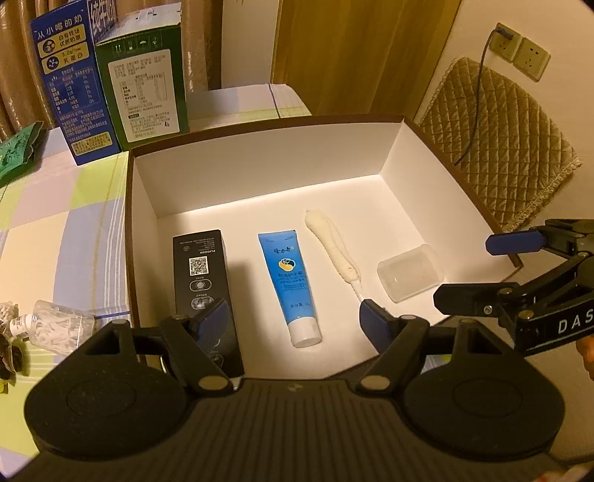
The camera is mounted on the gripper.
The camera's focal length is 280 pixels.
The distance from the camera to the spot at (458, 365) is 0.060m.
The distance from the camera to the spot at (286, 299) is 0.268m.
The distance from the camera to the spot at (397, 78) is 0.645m.
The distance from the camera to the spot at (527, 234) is 0.167m.
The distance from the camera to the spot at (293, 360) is 0.254m.
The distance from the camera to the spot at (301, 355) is 0.257m.
